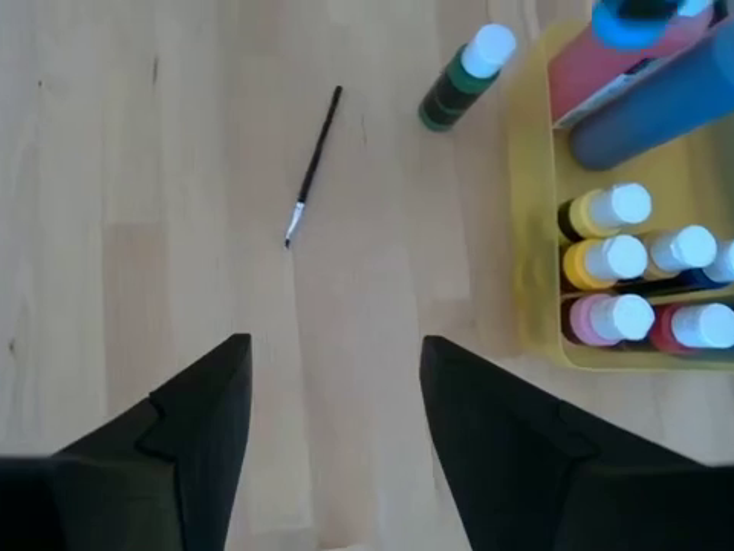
Question: Which direction in the picture, left or right, would the blue bottle at 731,69 travel if it were pushed directly toward the gripper?
Answer: left

Question: If the white cap at 490,48 were pushed sideways toward the image's nearest edge, would it go right or left?
Answer: right

Question: With the camera turning rightward, would whatever is at the centre of the current view leave the shot later or earlier than the blue bottle at 731,69?
Answer: earlier

